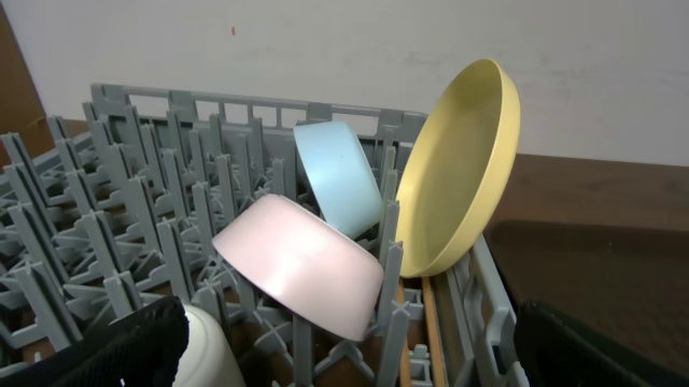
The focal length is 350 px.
### Which one is closer to the lens, pixel (x=672, y=233) or pixel (x=262, y=224), in this image?
pixel (x=262, y=224)

### Which one is closer to the lens, pixel (x=453, y=24) or pixel (x=665, y=344), in this image?
pixel (x=665, y=344)

### Which one is closer to the lens, pixel (x=208, y=300) or pixel (x=114, y=246), in this image?
pixel (x=208, y=300)

### Estimate how far pixel (x=672, y=233) lies from pixel (x=114, y=246) in the physical scene. Roughly is fine.
59cm

### depth of pixel (x=116, y=162)
Roughly is fine.
34cm

### Between pixel (x=262, y=224) and pixel (x=453, y=24), what's the distance? Roughly is fine.
46cm

### what is distance between pixel (x=665, y=344) and pixel (x=208, y=300)
Roughly is fine.
36cm

